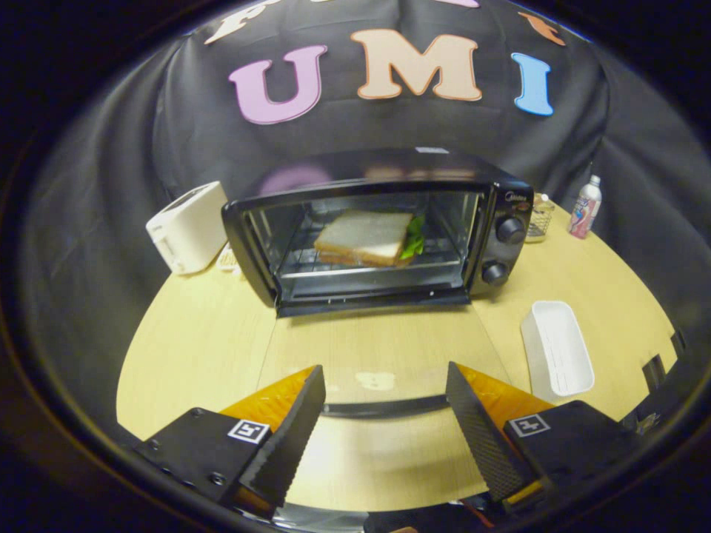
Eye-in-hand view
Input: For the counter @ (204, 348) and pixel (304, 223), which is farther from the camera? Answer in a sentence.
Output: In this photo, of the counter @ (204, 348) and pixel (304, 223), the more distant one is pixel (304, 223).
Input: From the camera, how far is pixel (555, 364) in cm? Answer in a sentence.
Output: Pixel (555, 364) sits 19.1 centimetres from the camera.
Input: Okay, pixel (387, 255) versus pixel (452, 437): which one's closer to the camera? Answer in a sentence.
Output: Of pixel (387, 255) and pixel (452, 437), the lower depth value goes to pixel (452, 437).
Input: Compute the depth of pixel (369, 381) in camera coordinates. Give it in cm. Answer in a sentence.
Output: The distance from the camera to pixel (369, 381) is 24.0 centimetres.
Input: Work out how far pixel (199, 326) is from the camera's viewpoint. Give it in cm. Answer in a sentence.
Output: The range from the camera to pixel (199, 326) is 33.8 centimetres.
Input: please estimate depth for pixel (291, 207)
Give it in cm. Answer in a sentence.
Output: The camera is separated from pixel (291, 207) by 35.9 centimetres.
